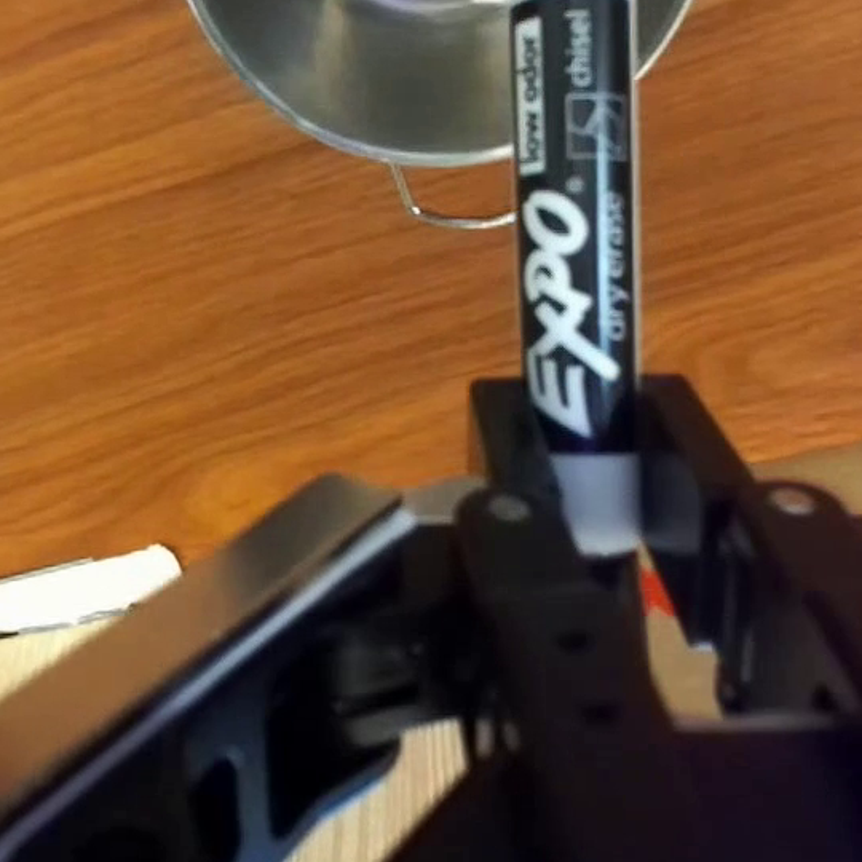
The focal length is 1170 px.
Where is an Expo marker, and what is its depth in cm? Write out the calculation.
Location: (577, 147)
Endpoints: (516, 221), (636, 220)
Span in the image = √((636 - 516)² + (221 - 220)²) = 120 px
True span ≈ 1.6 cm
Distance = focal length × true span / span in the image = 1170 × 1.6 / 120 = 15.6 cm
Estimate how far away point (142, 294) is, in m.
0.362
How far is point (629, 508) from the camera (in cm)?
15.7
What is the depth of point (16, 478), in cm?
41.1
